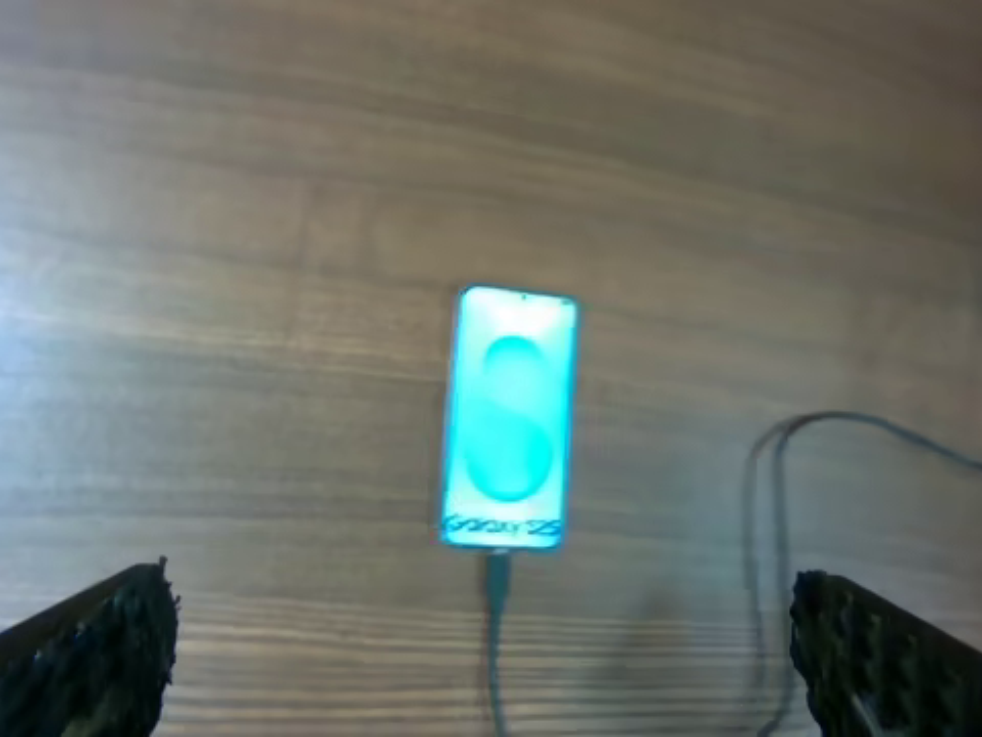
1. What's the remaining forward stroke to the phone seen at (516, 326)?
284 mm
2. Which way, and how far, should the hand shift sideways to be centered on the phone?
Right: 12 mm
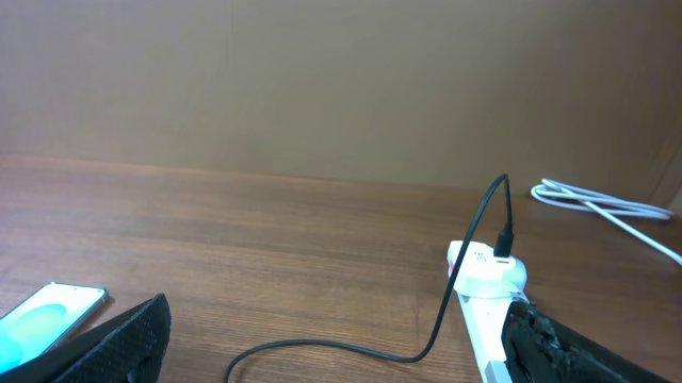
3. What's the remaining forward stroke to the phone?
151 mm
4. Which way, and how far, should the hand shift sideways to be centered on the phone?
Left: 264 mm
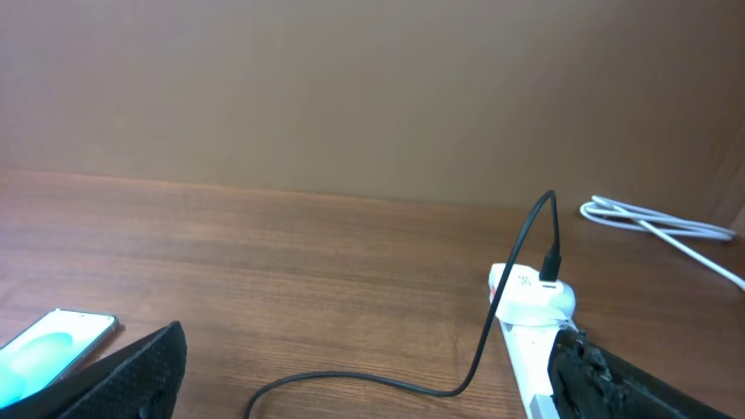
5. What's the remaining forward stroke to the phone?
151 mm
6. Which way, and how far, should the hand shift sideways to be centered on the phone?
Left: 264 mm
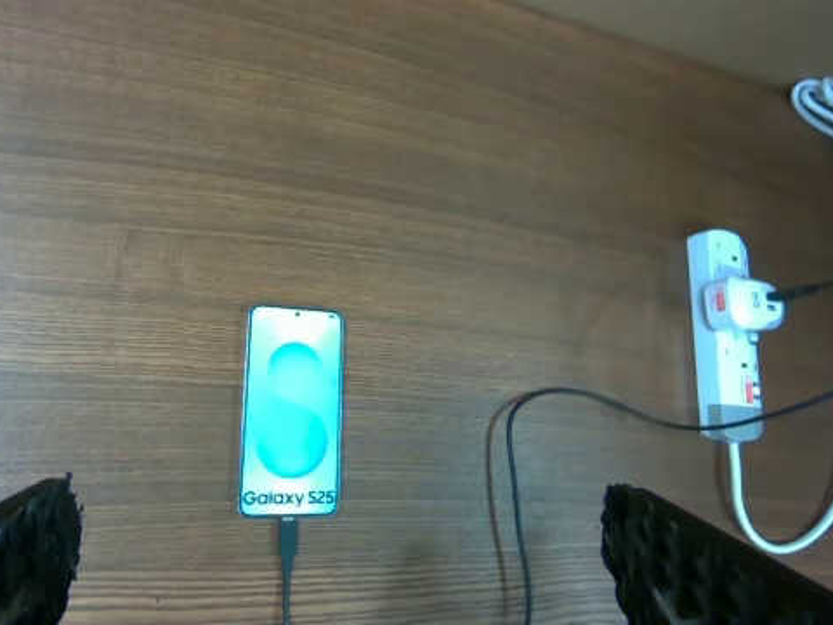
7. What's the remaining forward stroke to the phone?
243 mm
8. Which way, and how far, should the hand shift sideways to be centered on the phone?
Left: 42 mm
